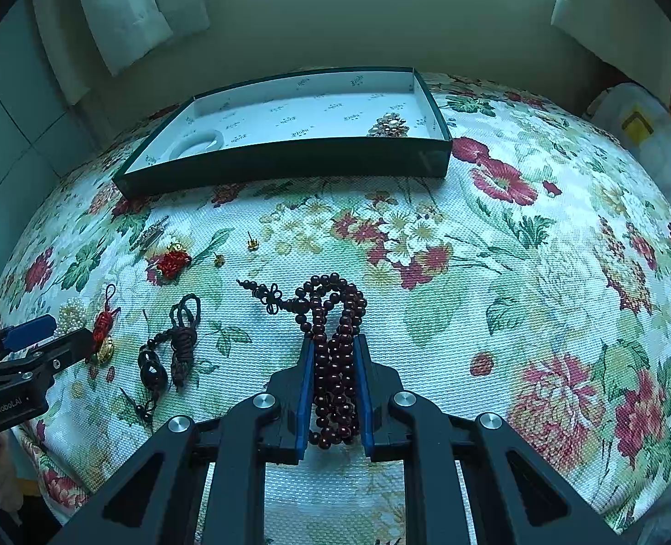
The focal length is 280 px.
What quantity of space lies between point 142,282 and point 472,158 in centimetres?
29.5

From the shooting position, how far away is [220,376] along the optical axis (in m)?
0.134

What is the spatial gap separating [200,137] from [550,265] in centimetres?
37.4

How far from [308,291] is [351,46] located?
573 mm

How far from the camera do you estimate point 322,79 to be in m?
0.314

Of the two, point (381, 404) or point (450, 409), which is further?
point (450, 409)

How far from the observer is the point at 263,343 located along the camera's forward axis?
14.3 cm

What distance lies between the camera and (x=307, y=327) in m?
0.128

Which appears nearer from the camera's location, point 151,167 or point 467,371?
point 467,371

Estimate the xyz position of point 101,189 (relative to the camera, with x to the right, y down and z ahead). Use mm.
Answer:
(-336, -121, 287)

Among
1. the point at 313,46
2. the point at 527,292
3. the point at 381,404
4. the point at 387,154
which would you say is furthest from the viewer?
the point at 313,46

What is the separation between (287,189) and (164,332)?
0.138 metres

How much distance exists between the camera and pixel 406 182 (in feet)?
0.669

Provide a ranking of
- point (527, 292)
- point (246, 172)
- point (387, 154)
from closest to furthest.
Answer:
point (527, 292) < point (387, 154) < point (246, 172)

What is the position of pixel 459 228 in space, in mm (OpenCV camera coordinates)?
(82, -30, 173)

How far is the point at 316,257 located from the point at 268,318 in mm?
48

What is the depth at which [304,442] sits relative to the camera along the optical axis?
6.7 centimetres

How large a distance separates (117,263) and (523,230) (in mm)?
330

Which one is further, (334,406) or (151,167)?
(151,167)

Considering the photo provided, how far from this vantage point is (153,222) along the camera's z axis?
0.216m

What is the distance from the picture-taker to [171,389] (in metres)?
0.131

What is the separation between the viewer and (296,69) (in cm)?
44.0

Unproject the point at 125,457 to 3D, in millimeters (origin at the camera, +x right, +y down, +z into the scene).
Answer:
(-126, 110, 104)
